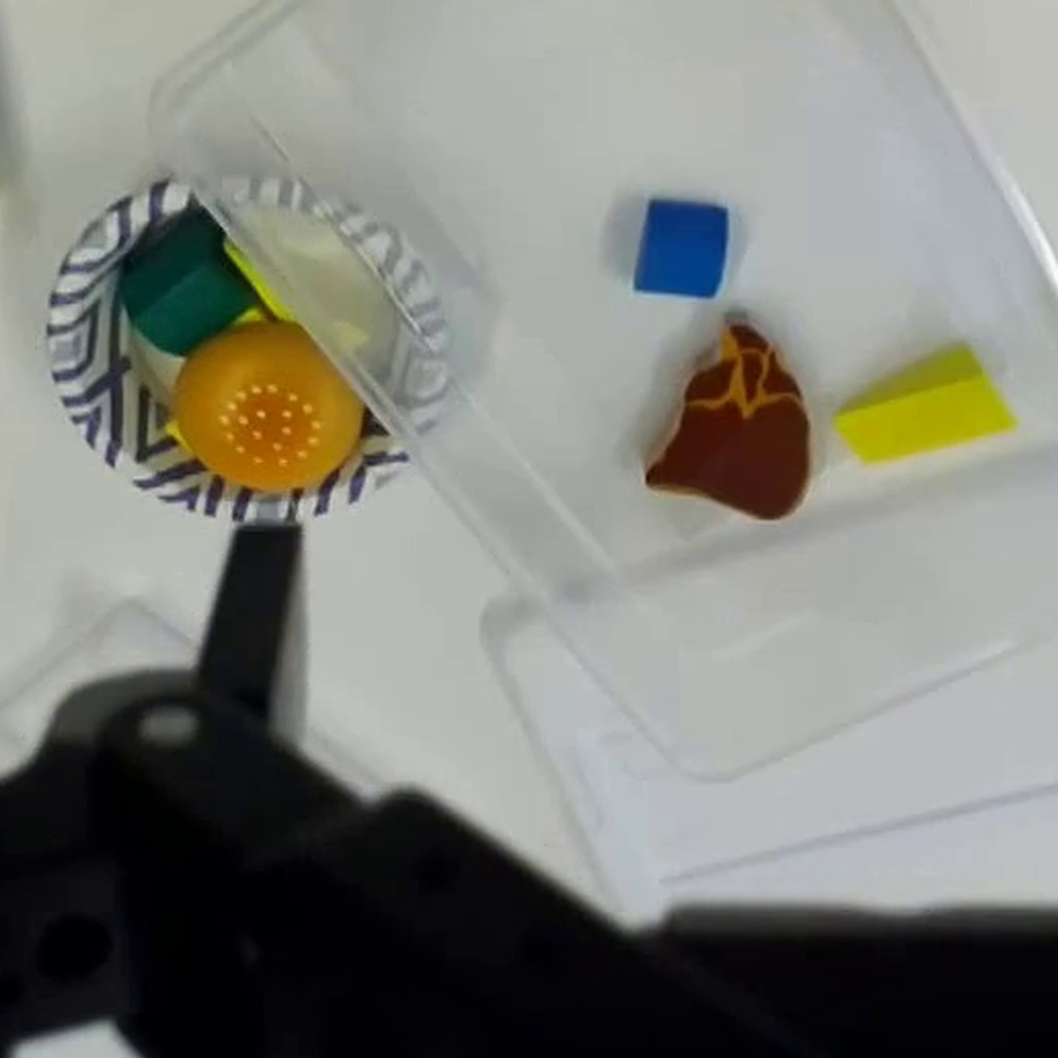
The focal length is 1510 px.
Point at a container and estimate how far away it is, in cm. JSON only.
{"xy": [600, 35], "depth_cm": 52.9}
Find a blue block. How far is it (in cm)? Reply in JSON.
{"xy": [683, 224], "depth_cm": 55.5}
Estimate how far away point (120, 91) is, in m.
0.545
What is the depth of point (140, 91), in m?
0.545
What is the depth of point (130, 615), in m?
0.670
